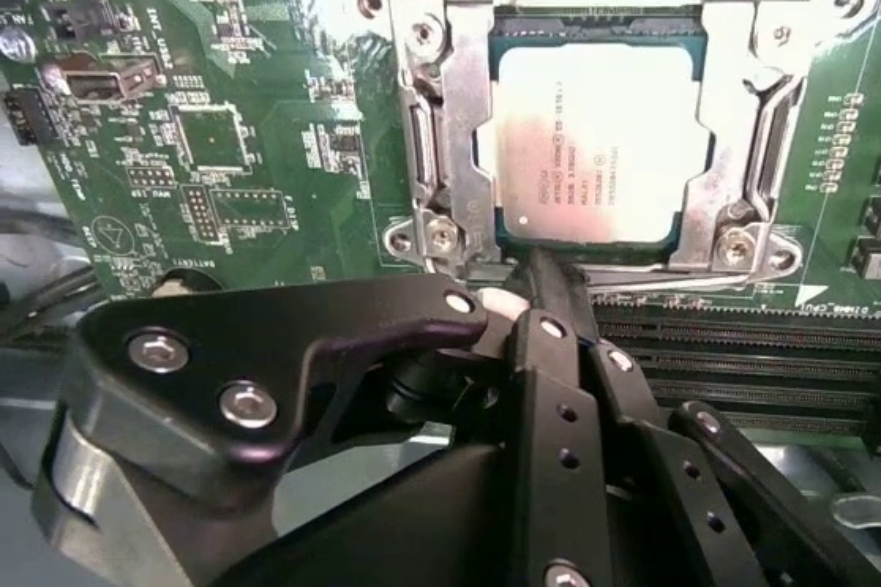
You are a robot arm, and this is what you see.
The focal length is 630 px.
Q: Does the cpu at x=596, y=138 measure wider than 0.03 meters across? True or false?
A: True.
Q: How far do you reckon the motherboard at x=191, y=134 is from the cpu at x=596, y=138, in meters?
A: 0.100 meters.
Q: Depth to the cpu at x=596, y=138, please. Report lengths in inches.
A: 5.3 inches.
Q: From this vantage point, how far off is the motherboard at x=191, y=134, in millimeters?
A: 155 millimeters.
